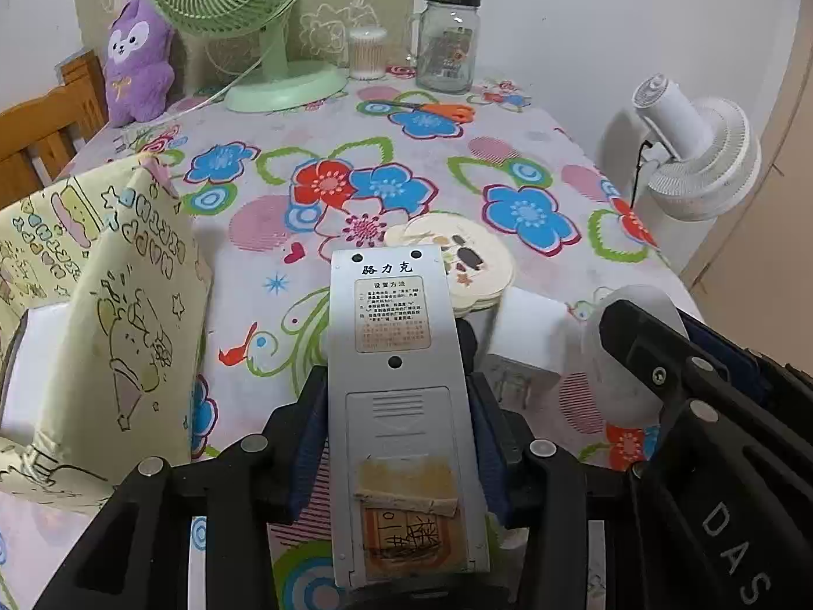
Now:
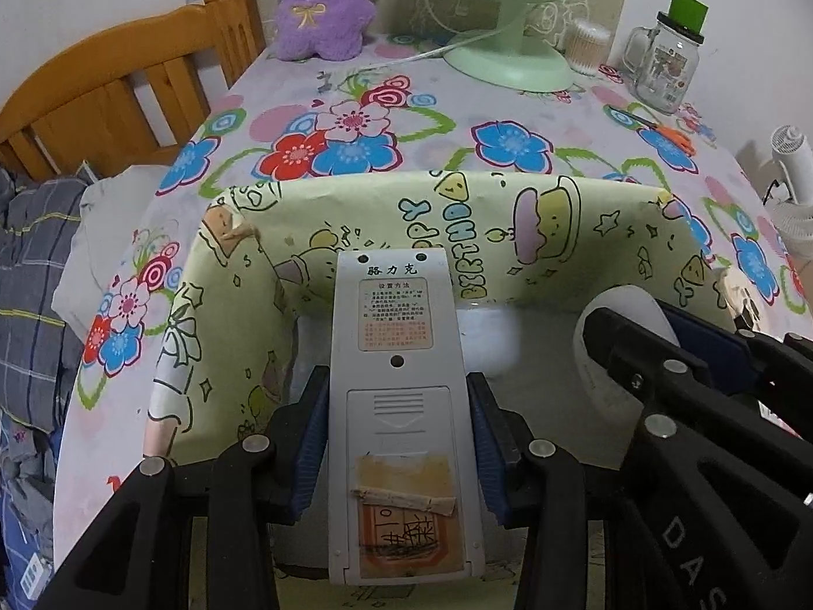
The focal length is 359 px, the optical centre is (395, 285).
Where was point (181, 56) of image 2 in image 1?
[56, 130]
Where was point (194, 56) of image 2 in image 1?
[68, 130]
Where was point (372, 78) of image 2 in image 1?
[156, 132]
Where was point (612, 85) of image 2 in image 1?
[394, 82]
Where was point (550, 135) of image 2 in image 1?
[266, 143]
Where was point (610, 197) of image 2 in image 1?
[102, 177]
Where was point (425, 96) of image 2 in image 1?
[182, 138]
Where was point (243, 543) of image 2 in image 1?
on the gripper
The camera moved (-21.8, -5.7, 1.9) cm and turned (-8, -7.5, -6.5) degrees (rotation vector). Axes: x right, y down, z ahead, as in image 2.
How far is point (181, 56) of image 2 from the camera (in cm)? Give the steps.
Match in image 1: (56, 130)
Lens distortion: too large to triangulate
Depth ≈ 42.0 cm
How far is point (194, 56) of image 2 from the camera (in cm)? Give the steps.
Match in image 1: (68, 130)
Lens distortion: too large to triangulate
Depth ≈ 44.8 cm
